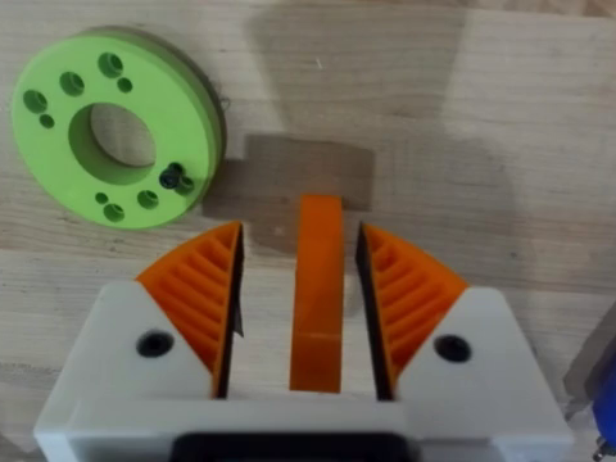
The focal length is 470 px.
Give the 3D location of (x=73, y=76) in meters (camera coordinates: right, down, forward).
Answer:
(-0.097, -0.064, 0.192)

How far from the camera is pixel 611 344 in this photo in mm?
280

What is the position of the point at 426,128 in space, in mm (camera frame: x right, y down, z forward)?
(54, -47, 216)

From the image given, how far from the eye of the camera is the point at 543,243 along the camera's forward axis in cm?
24.5

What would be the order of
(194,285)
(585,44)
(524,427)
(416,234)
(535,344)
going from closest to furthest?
1. (524,427)
2. (194,285)
3. (585,44)
4. (416,234)
5. (535,344)

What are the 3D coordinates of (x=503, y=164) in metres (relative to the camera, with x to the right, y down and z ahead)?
(0.092, -0.031, 0.224)

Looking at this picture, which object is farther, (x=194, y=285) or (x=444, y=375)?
(x=194, y=285)

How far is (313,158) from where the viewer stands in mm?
224

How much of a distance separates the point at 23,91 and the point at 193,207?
8.4cm

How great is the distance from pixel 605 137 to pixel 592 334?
122mm

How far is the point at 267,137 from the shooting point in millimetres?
219

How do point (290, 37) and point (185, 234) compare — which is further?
point (185, 234)

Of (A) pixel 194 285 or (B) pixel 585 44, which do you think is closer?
(A) pixel 194 285

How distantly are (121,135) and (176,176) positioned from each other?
44mm

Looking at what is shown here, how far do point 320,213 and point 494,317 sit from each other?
0.340 ft

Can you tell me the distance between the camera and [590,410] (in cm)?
30.9

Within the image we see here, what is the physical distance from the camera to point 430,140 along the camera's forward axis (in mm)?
218

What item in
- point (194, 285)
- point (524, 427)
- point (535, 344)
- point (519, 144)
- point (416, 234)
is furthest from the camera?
point (535, 344)

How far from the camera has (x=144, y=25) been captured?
0.195 m

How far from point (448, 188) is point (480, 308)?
11.4cm

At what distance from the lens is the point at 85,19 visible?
195 millimetres

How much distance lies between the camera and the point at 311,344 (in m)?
0.171
